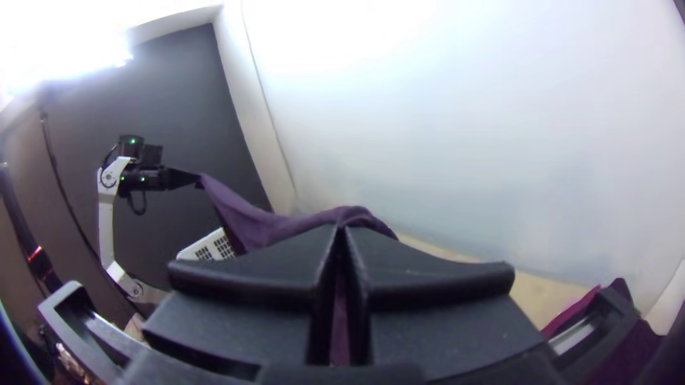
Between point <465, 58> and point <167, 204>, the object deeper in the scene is point <167, 204>.
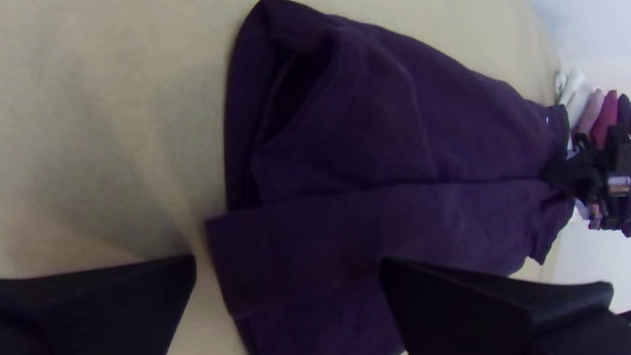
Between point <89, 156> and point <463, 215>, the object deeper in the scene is point <463, 215>.
